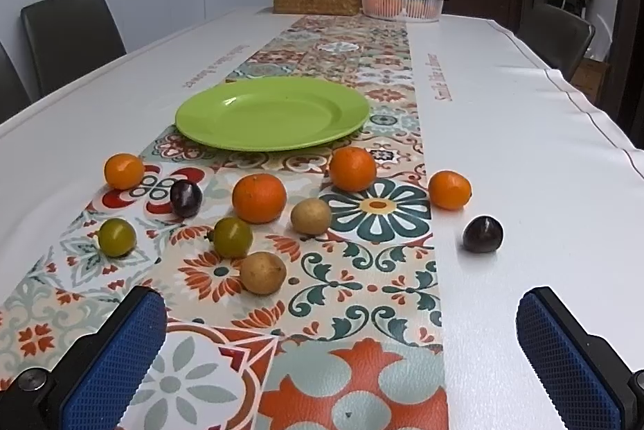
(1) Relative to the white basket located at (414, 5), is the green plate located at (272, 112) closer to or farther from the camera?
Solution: Closer
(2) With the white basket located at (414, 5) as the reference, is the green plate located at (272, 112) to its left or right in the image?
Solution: Left
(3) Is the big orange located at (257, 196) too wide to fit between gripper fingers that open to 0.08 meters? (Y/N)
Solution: N
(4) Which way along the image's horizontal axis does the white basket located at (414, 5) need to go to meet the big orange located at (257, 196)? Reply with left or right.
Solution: Left
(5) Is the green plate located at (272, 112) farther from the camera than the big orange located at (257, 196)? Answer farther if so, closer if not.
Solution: Farther
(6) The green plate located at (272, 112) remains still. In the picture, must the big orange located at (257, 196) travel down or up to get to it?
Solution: Up
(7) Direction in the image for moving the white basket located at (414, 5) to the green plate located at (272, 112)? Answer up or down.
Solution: Down
